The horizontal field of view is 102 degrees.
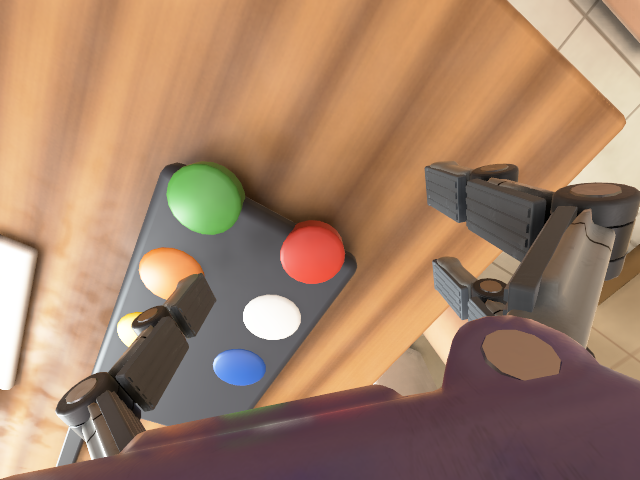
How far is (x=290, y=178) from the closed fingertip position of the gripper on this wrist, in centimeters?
6.3

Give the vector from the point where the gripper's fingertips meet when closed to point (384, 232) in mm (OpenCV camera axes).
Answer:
(51, -17, 47)

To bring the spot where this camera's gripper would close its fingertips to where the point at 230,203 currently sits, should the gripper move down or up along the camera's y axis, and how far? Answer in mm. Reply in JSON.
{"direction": "up", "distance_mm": 33}

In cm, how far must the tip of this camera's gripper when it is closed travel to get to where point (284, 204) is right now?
5.6

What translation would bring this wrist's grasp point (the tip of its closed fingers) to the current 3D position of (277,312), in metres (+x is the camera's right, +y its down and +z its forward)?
(-0.029, 0.041, 0.041)

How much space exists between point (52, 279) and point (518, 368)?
0.289 m

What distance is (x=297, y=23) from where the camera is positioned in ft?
0.460

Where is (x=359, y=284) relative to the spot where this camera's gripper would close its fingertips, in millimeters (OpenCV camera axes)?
(35, 25, 66)

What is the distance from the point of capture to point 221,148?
0.543ft

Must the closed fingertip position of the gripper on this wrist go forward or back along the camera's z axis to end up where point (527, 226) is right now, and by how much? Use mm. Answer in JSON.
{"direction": "back", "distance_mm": 77}

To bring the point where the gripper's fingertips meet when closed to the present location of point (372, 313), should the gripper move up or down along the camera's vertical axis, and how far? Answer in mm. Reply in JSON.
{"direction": "down", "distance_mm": 53}

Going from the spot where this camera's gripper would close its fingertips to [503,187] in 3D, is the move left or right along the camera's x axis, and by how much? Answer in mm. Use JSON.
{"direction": "right", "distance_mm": 59}

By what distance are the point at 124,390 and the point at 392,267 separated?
175 millimetres

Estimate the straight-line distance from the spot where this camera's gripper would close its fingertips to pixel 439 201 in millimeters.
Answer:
70

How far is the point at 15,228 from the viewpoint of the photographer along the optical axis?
183mm

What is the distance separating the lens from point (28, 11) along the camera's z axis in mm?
135

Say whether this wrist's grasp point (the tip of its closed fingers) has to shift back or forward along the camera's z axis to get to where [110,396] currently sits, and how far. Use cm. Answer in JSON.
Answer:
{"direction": "back", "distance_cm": 6.7}

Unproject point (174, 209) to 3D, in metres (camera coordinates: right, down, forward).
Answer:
(-0.087, -0.018, 0.154)

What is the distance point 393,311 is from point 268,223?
13.7cm

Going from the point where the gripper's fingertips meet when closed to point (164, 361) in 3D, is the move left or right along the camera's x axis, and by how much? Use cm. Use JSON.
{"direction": "left", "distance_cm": 6.1}
